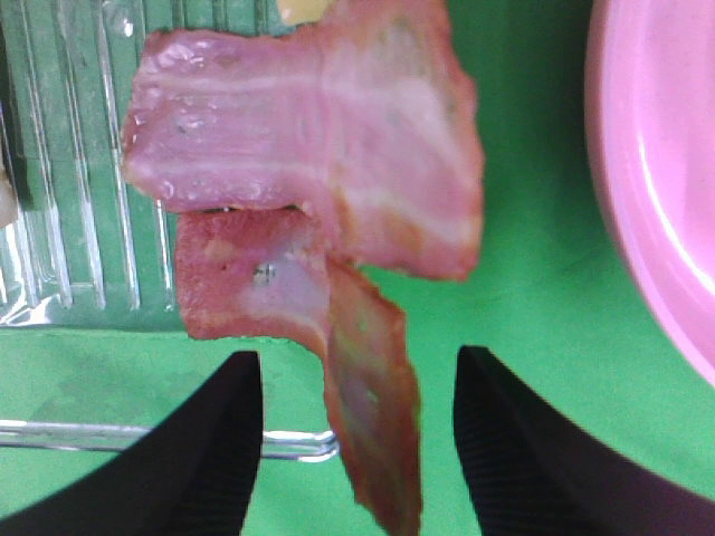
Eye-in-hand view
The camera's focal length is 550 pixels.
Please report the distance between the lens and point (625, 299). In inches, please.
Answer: approx. 6.6 inches
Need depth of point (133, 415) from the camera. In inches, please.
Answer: approx. 7.4 inches
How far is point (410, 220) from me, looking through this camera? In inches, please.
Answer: approx. 3.1 inches
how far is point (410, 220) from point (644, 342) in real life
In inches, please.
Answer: approx. 5.0 inches
